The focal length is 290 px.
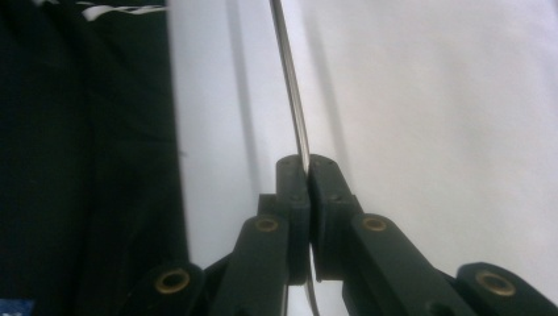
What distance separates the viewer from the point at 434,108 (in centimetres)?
16.3

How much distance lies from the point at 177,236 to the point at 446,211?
159 mm

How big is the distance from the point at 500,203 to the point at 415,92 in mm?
76

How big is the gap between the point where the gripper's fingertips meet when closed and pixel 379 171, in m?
0.062

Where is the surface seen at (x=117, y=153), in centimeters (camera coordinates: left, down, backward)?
(11.1, -0.3, -19.6)

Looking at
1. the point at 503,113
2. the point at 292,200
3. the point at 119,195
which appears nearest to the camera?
the point at 292,200

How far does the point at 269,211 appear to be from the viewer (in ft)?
0.255

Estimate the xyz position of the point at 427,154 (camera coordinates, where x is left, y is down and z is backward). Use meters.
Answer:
(-0.082, -0.002, -0.158)

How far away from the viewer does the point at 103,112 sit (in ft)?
0.665

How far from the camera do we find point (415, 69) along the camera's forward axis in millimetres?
168

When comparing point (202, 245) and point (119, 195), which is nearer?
point (202, 245)

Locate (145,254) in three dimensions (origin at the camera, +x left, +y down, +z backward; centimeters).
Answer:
(8.4, 6.1, -18.0)

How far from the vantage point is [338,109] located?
0.528 feet

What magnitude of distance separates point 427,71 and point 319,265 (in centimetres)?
14.2

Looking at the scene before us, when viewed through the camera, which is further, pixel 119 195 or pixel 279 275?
pixel 119 195

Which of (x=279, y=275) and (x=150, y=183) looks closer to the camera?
(x=279, y=275)

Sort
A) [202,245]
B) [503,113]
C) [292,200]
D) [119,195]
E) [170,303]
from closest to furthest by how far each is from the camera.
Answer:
[170,303], [292,200], [202,245], [503,113], [119,195]

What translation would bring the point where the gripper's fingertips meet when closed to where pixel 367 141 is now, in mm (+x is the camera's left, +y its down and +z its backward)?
(-40, -15, -46)

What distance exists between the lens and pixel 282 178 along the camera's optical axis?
0.090m

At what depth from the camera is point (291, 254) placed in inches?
2.98

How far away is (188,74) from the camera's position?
0.530 ft

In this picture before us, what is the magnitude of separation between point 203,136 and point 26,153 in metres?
0.102

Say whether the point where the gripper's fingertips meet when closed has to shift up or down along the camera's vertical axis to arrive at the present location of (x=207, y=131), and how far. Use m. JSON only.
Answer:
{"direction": "up", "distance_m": 0.021}

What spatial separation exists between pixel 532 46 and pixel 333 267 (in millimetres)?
196

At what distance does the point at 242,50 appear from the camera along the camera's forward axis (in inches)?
6.53

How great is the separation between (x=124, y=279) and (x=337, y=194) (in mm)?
161

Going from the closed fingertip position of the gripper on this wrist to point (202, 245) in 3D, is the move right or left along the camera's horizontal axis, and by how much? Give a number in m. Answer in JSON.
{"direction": "left", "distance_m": 0.047}
